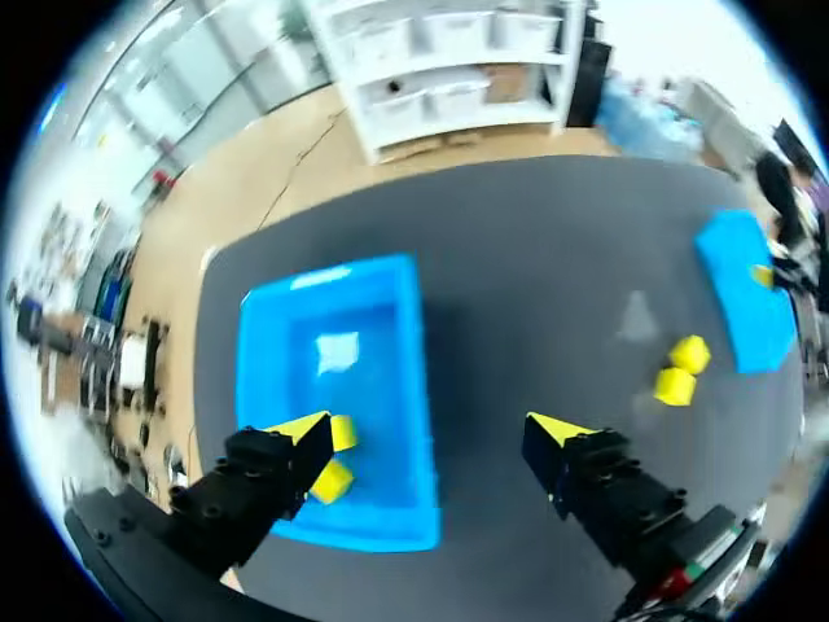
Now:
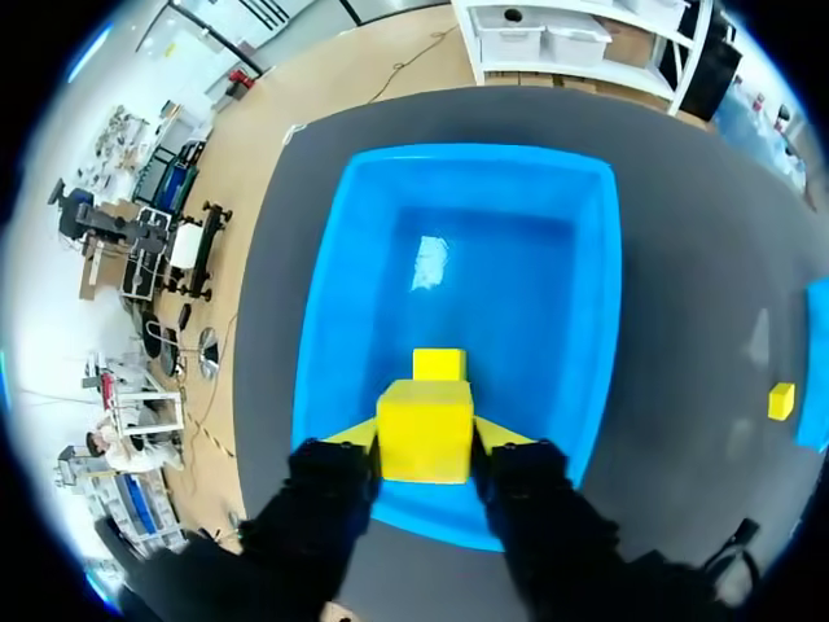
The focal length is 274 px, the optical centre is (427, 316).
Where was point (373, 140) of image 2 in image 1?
[268, 267]
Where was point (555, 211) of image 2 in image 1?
[396, 300]
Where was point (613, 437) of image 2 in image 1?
[499, 455]
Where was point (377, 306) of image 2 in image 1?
[292, 401]
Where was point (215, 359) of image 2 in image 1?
[183, 472]
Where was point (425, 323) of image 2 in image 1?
[326, 406]
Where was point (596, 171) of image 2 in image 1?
[398, 269]
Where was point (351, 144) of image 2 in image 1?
[253, 272]
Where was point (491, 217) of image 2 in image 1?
[355, 317]
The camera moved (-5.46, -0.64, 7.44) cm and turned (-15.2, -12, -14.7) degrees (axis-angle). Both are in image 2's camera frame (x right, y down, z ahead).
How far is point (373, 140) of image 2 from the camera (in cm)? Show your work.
Match in image 1: (268, 267)
Lens distortion: too large to triangulate
Depth ~ 24.3 cm
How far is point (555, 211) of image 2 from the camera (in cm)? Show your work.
Match in image 1: (396, 300)
Lens distortion: too large to triangulate
Depth ~ 17.1 cm
